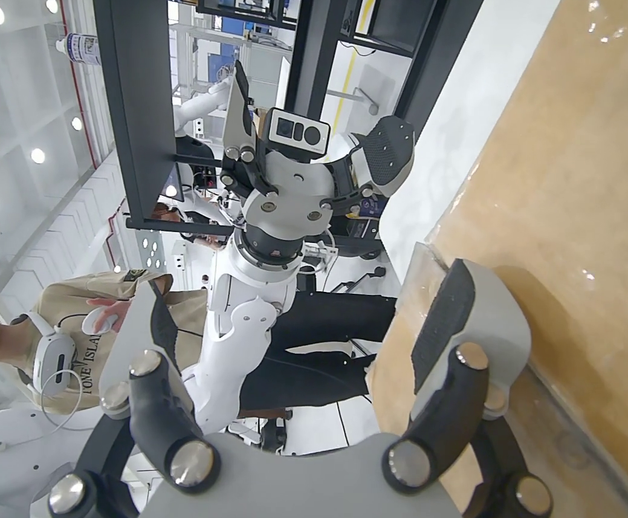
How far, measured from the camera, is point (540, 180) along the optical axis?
3.79 inches

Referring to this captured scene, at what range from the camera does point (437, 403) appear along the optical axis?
6.6 cm

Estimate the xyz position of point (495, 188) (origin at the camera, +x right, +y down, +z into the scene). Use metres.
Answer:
(0.070, -0.027, 0.111)

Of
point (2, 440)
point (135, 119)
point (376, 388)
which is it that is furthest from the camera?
point (135, 119)

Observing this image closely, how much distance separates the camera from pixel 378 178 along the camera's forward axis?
211mm

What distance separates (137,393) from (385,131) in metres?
0.212

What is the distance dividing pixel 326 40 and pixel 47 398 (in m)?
0.940

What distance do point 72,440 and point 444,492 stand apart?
1.639 ft

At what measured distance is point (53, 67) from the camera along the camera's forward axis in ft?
12.031

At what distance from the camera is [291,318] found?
0.790m

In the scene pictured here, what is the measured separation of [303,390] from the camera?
0.764m

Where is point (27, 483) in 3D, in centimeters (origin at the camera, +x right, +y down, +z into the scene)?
(-34.3, 27.0, 32.7)

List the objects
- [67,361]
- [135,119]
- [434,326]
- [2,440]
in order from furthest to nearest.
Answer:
1. [67,361]
2. [135,119]
3. [2,440]
4. [434,326]

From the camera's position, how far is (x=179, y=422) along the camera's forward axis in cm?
6.7

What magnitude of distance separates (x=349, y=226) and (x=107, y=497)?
1.289 meters

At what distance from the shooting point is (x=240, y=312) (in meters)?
0.322

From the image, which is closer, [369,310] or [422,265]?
[422,265]

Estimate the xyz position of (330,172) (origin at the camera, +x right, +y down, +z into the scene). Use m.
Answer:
(0.012, -0.071, 0.243)

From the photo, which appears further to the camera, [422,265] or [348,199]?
[348,199]

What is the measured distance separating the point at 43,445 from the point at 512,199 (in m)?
0.540

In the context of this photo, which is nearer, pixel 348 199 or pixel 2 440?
pixel 348 199

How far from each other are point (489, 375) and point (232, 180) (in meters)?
0.197

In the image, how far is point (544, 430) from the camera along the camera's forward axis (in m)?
0.092
